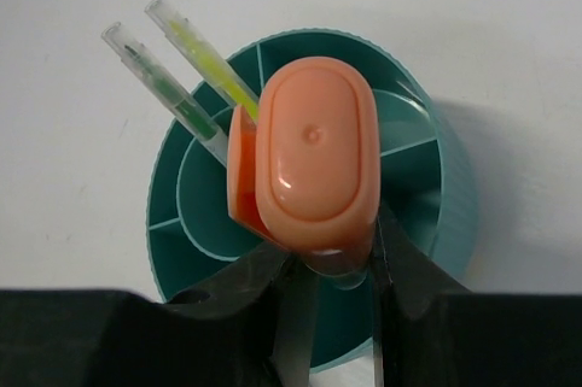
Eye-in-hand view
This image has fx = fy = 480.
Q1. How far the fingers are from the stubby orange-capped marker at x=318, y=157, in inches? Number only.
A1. 2.4

